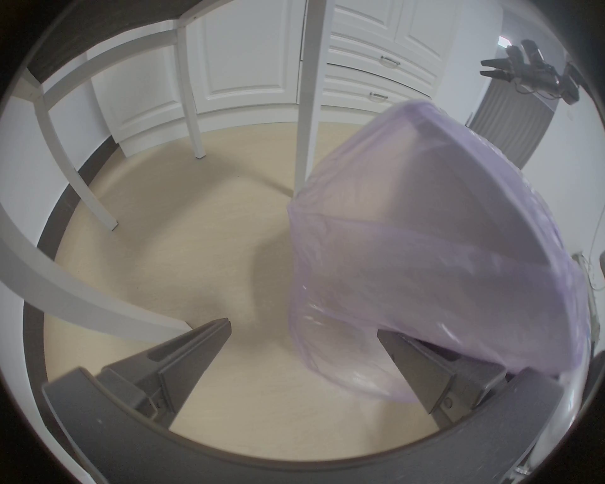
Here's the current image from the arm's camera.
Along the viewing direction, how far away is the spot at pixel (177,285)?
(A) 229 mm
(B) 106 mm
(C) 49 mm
(A)
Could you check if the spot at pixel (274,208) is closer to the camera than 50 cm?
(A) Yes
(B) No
(A)
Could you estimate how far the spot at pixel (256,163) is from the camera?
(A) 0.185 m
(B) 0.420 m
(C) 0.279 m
(B)
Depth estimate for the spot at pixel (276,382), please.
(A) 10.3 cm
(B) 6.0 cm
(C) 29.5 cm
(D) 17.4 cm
(D)
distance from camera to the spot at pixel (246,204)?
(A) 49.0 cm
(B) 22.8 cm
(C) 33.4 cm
(C)
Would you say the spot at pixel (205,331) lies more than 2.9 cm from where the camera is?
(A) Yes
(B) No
(A)
